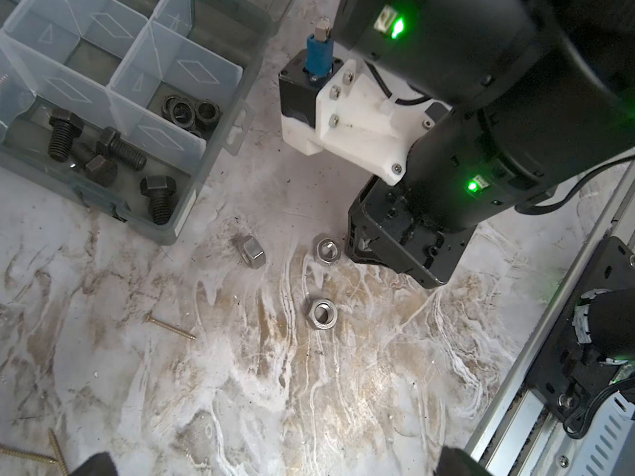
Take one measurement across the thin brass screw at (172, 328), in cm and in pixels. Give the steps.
True size ≈ 3.9 cm
Edges: (146, 316), (193, 339)
Size in pixels = √((193 - 146)² + (339 - 316)²) = 52 px
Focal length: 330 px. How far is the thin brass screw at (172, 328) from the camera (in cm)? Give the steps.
Depth = focal length × true size / size in pixels = 330 × 3.9 / 52 = 24.8 cm
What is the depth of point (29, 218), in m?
0.25
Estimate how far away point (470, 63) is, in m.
0.10
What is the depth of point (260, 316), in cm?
27.6
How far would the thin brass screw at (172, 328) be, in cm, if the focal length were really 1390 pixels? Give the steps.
Depth = focal length × true size / size in pixels = 1390 × 3.9 / 52 = 104.2 cm
